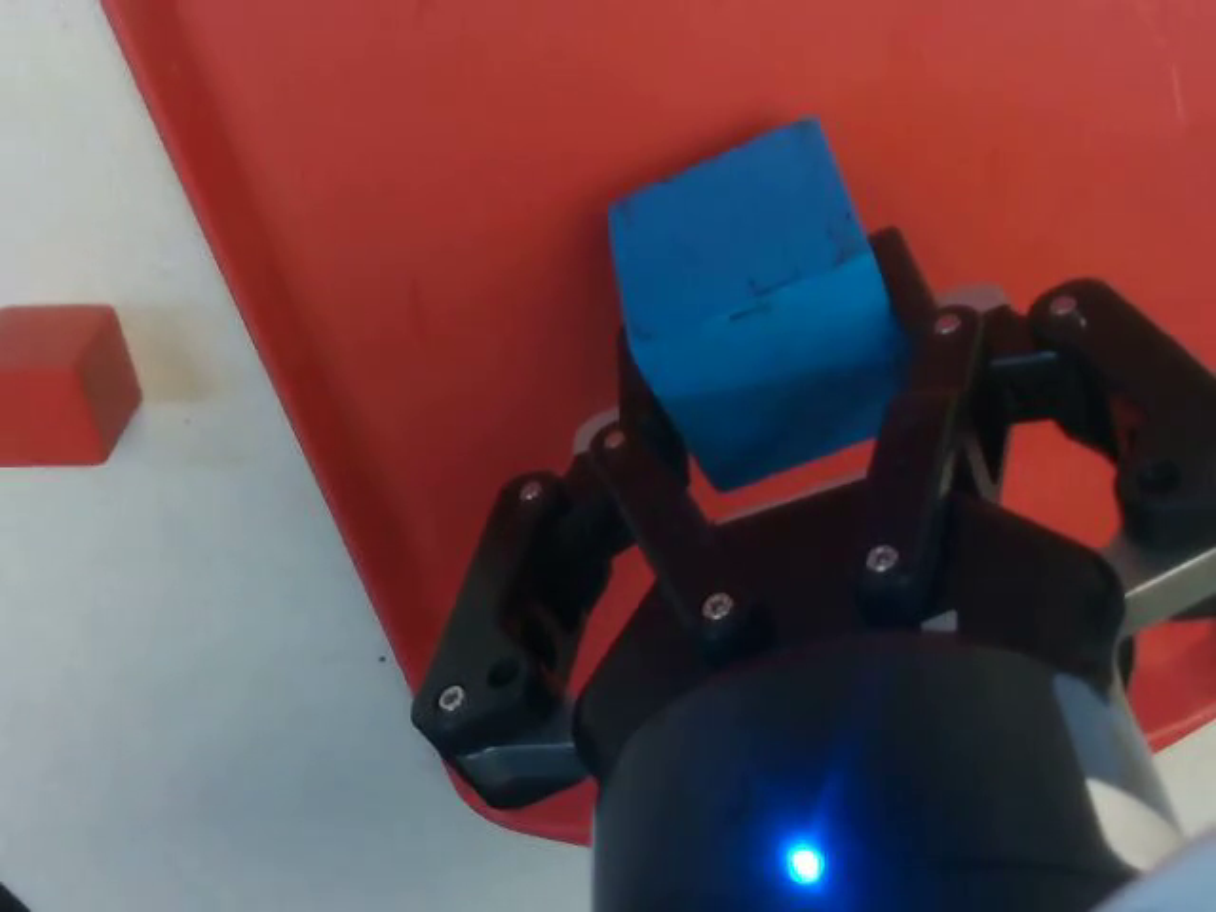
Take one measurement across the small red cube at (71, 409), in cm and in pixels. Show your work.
Actual span ≈ 4.1 cm
Endpoints: (71, 304), (71, 466)
Apparent span = 466 - 304 = 162 px
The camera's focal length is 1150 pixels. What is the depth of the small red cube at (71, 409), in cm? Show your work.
Depth = focal length * actual span / apparent span = 1150 * 4.1 / 162 = 29.1 cm
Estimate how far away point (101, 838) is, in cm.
41.5
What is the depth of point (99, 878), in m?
0.428
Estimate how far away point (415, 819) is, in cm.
41.3
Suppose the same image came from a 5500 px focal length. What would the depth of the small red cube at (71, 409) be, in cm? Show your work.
Depth = focal length * actual span / apparent span = 5500 * 4.1 / 162 = 139.2 cm
